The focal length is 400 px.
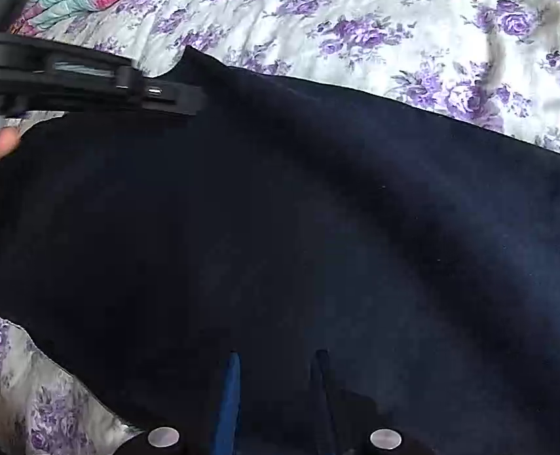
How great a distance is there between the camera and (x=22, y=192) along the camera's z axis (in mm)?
276

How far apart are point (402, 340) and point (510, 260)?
0.172 feet

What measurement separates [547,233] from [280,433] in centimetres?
13.4

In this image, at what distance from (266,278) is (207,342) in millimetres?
42

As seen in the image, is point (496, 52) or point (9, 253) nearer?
point (496, 52)

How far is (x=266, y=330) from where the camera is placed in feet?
0.547

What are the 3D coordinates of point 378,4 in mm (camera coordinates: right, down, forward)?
(71, -161, 252)

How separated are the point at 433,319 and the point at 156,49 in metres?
0.352

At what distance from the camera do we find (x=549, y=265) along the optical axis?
131mm

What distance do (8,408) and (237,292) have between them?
26.2 cm

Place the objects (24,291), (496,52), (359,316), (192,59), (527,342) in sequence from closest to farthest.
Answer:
1. (527,342)
2. (359,316)
3. (496,52)
4. (24,291)
5. (192,59)

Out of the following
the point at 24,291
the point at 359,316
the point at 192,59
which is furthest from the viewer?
the point at 192,59

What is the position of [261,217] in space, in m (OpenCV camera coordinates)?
(-0.009, -0.005, 0.191)

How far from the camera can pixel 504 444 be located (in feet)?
0.381

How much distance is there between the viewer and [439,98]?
0.672ft

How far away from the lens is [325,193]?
0.184 meters

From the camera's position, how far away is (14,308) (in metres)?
0.241

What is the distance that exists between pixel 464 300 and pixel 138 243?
0.170m

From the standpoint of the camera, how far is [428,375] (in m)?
0.137

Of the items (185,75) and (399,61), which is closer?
(399,61)

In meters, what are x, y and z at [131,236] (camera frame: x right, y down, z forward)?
(-0.085, 0.004, 0.221)

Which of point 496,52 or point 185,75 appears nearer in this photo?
point 496,52

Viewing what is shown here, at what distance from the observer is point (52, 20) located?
1.826 feet
